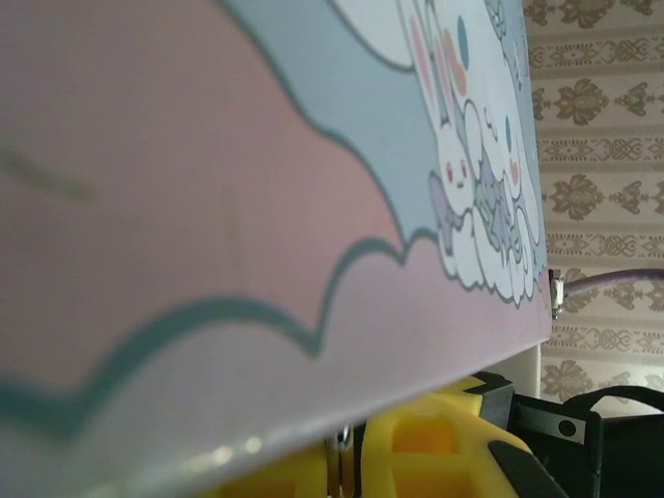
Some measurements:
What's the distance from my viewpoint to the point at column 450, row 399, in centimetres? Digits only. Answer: 11.9
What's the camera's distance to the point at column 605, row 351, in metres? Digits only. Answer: 0.599
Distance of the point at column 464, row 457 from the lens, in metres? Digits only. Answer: 0.060
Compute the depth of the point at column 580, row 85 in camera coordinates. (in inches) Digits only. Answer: 23.5
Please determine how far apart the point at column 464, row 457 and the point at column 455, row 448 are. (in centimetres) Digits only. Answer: 0.4
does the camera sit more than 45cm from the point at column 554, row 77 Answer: yes
